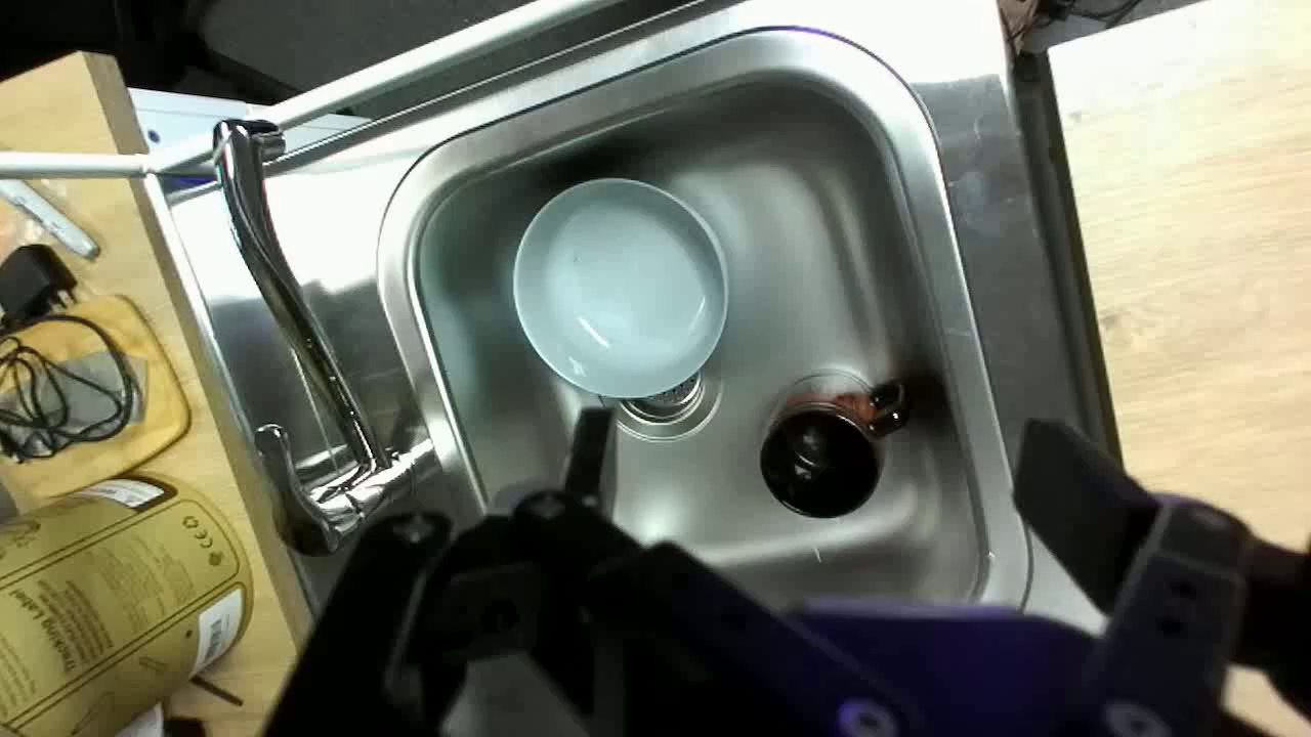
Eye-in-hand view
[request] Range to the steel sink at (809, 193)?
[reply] Around 60.7 cm.
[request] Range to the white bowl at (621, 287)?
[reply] Around 65.8 cm.
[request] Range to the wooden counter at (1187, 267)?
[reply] Around 45.3 cm.
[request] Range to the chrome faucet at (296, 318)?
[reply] Around 46.5 cm.
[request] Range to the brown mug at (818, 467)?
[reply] Around 57.6 cm.
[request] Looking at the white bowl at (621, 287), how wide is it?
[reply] Around 18.4 cm.
